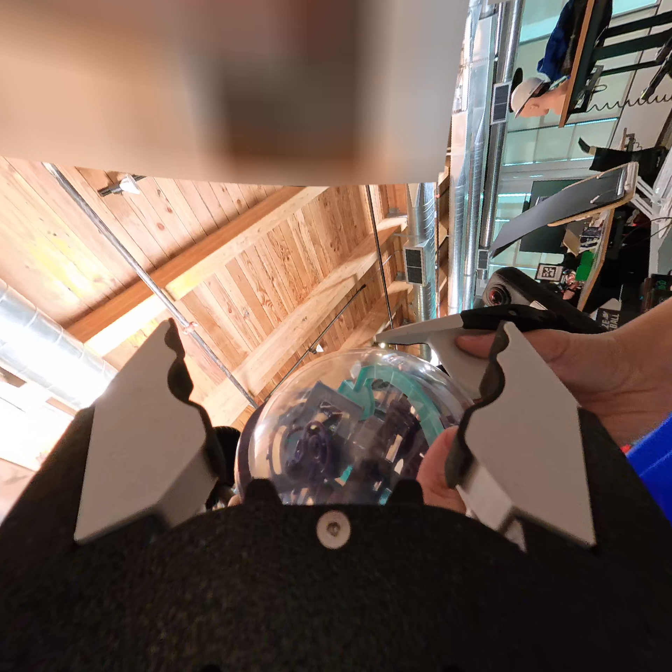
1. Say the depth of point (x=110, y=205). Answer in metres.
1.91 metres
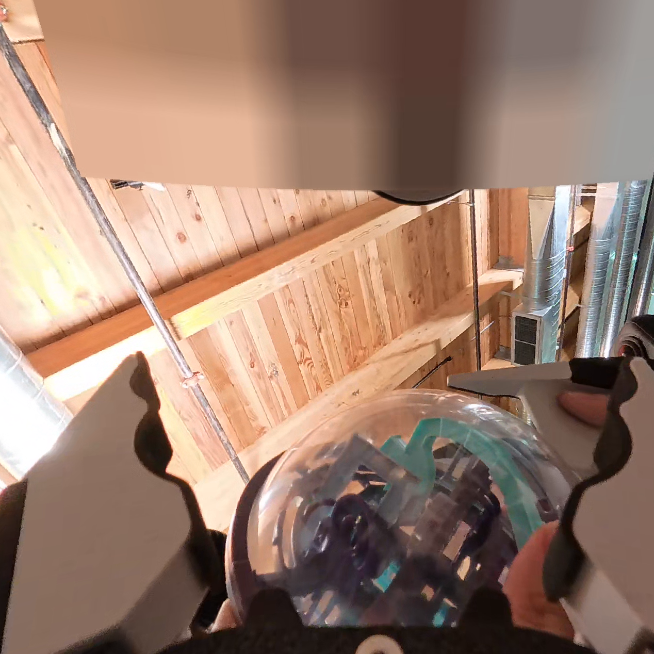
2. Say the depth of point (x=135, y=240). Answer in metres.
2.41 metres
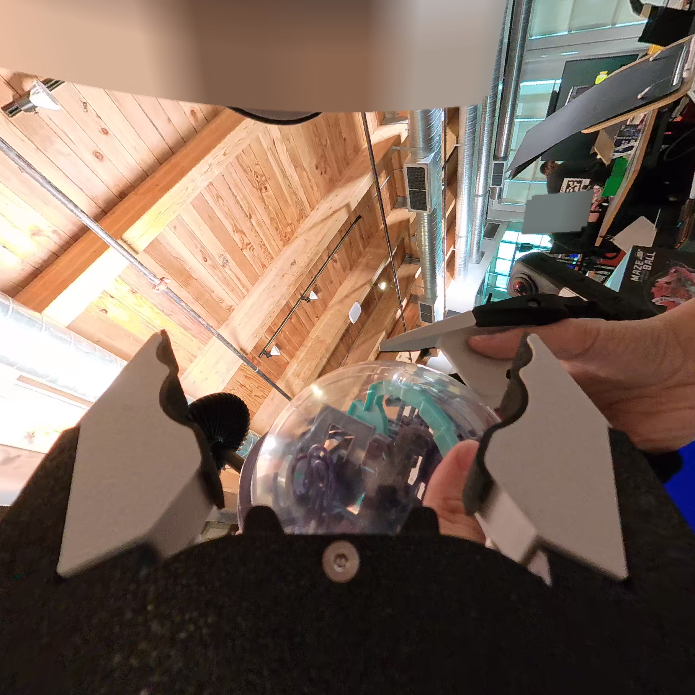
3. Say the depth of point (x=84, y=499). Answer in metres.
0.06 metres
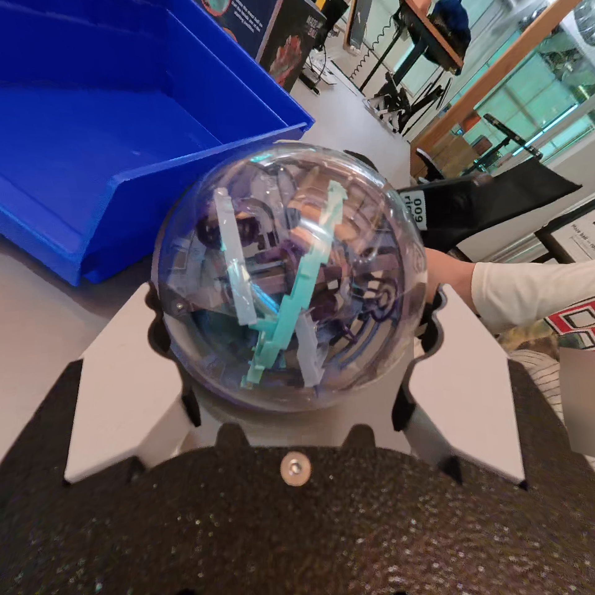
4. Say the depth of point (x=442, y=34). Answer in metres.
2.06 metres
